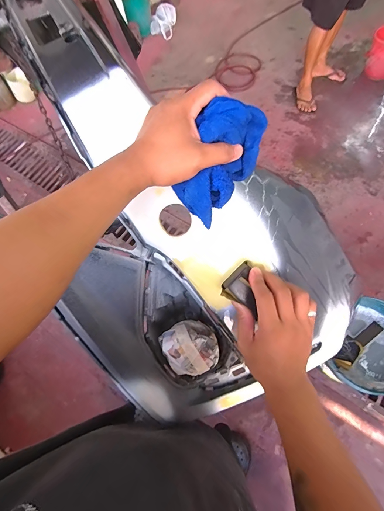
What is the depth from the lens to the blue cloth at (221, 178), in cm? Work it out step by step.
Edge pixels: (249, 104), (207, 228)
True size parallel to the image plane ≈ 16.2 cm
Size in the image = √((249 − 207)² + (228 − 104)²) = 131 px
Focal length ≈ 280 px
Distance = focal length × true size / size in the image = 280 × 16.2 / 131 = 34.6 cm
